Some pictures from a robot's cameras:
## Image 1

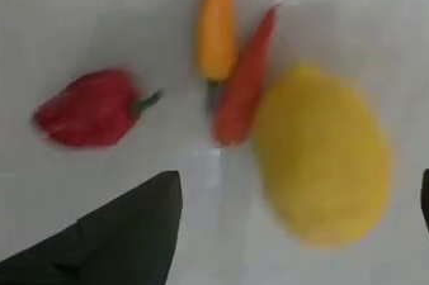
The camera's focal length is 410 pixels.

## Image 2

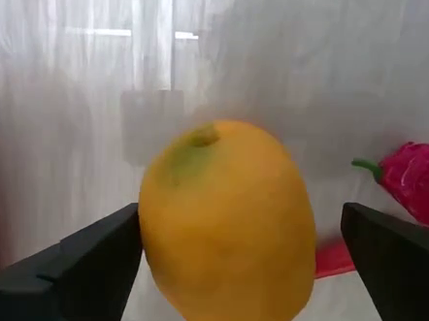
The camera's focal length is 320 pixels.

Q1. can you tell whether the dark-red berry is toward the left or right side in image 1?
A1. left

